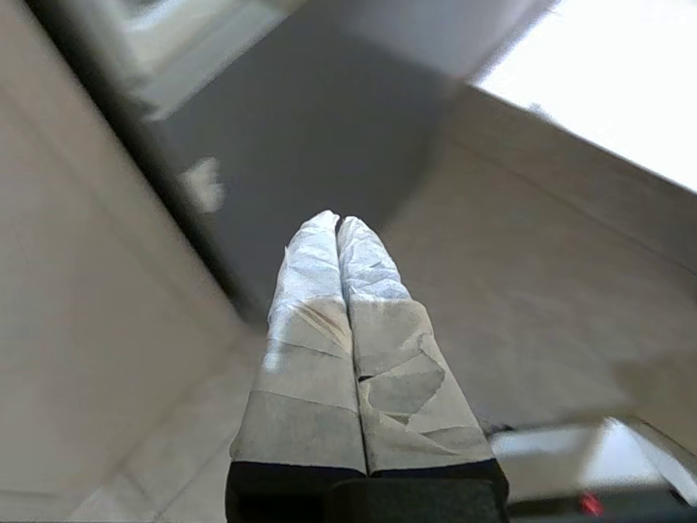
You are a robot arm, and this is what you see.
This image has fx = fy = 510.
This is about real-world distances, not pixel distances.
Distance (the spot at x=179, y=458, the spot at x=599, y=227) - 4 feet
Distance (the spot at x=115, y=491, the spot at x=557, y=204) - 4 feet
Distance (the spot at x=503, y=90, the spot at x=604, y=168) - 1 foot
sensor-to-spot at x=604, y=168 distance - 5 feet
